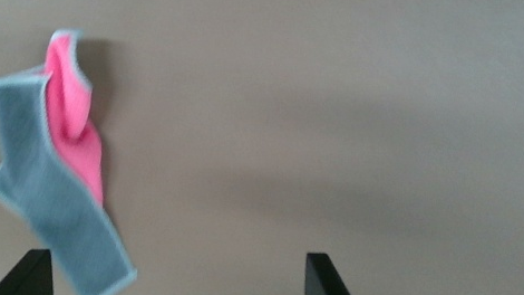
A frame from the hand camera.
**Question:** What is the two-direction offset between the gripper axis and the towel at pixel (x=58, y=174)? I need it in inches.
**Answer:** left 5.1 and down 1.3

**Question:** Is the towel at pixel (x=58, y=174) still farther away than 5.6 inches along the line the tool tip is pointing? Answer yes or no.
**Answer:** yes

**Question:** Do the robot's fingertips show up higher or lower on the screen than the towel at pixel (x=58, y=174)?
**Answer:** lower

